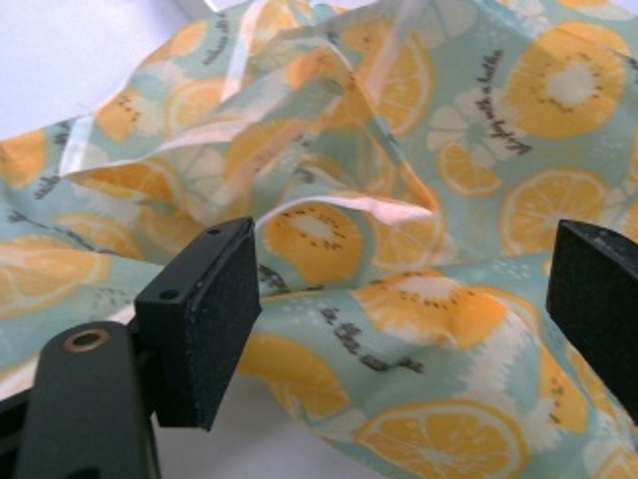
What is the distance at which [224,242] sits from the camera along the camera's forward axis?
89mm

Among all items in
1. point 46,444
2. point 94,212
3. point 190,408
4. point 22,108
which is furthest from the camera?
point 22,108

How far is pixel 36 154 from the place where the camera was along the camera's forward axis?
187 mm

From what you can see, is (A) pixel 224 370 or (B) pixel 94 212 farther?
(B) pixel 94 212

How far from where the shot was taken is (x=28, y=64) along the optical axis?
278 mm

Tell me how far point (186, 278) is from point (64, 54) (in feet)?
0.906

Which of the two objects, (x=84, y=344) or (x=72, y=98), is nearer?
(x=84, y=344)

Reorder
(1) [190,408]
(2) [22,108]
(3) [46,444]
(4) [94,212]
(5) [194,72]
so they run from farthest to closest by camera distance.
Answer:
(2) [22,108], (5) [194,72], (4) [94,212], (1) [190,408], (3) [46,444]

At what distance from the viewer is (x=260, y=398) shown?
0.667 ft

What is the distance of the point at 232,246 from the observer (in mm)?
88

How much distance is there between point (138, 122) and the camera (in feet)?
0.652

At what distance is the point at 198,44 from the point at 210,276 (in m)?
0.179

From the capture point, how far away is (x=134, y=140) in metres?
0.195

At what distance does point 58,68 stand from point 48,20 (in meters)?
0.044

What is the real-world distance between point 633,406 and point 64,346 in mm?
94

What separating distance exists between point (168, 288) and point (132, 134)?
0.146 meters

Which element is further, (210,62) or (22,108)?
(22,108)

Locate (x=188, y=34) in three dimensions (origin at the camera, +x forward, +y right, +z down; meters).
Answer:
(0.220, -0.064, -0.101)

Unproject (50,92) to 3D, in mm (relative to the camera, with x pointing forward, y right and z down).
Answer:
(270, -157, -86)

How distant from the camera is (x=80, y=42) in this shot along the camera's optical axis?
290mm

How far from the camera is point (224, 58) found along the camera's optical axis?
8.55 inches

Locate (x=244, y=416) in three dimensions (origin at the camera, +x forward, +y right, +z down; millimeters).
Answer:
(197, -33, 79)
